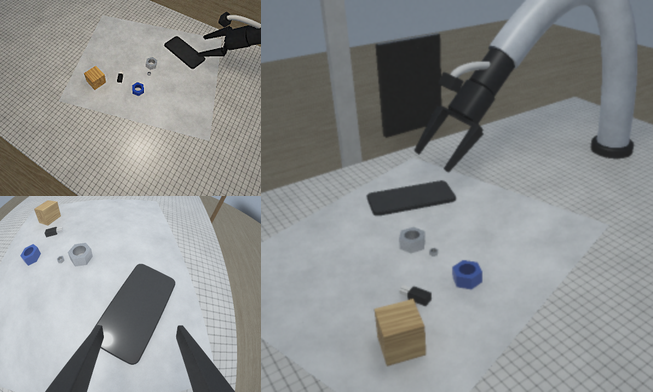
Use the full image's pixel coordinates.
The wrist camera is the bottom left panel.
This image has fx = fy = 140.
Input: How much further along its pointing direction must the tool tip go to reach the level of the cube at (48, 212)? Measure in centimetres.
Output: Approximately 19.6 centimetres.
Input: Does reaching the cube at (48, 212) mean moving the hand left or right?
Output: Left, as far as I can tell.
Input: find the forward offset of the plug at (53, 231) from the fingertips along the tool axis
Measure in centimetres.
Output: Around 17.3 centimetres to go.
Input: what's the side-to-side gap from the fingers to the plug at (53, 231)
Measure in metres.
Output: Estimate: 0.200 metres to the left.
